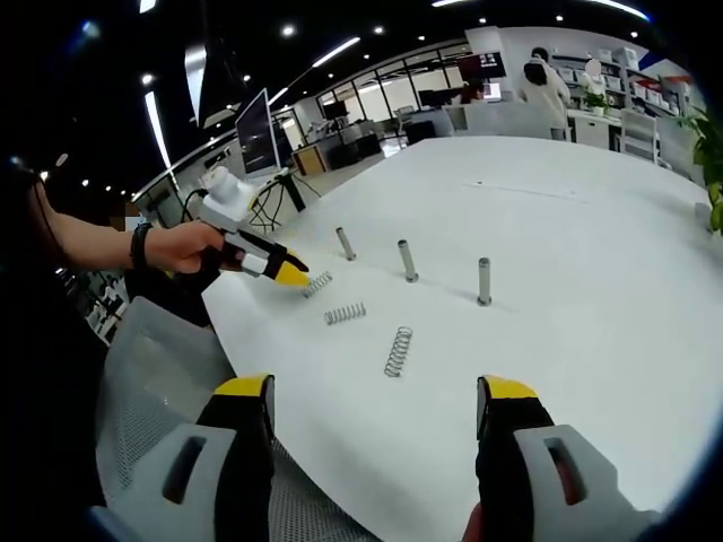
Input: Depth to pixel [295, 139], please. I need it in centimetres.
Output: roughly 507.0 centimetres
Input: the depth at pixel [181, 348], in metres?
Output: roughly 0.276 metres
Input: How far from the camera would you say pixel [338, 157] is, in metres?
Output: roughly 4.623 metres
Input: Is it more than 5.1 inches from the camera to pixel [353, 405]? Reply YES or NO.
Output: YES
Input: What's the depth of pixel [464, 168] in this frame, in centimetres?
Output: roughly 58.2 centimetres
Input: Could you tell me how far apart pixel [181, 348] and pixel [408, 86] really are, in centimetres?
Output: roughly 645.4 centimetres
